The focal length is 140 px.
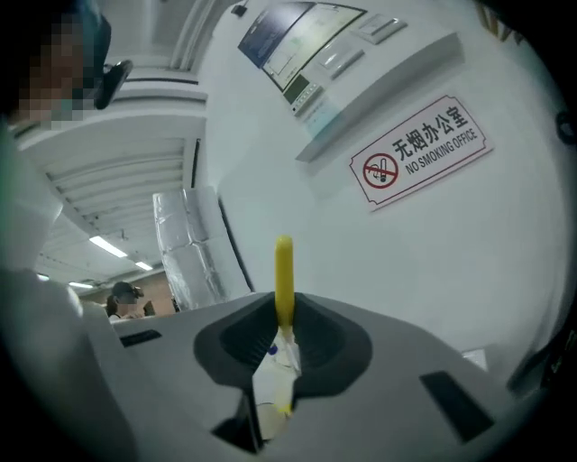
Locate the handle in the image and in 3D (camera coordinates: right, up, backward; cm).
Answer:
[284, 270], at (-0.4, -3.0, -9.4)

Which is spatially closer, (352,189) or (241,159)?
(352,189)

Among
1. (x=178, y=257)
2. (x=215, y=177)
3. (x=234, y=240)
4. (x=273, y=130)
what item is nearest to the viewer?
(x=273, y=130)

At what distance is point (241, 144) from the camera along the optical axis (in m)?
0.532

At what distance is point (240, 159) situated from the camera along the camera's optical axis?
557mm

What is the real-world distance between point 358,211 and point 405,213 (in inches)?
3.53

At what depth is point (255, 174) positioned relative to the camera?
1.621ft

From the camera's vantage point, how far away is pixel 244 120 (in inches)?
18.76

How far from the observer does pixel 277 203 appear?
0.437 metres

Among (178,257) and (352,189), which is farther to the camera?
(178,257)

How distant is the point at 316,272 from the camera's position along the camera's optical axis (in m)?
0.370

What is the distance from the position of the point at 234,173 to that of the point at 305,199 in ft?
1.460

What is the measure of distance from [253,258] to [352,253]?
1.515ft

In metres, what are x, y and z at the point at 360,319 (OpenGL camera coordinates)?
(0.039, -0.050, -0.062)

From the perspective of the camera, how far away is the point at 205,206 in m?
0.715

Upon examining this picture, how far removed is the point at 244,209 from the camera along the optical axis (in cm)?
59.9

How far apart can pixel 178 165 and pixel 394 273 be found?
2292mm

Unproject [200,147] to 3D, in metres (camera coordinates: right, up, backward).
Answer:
(-0.887, 0.804, -1.098)
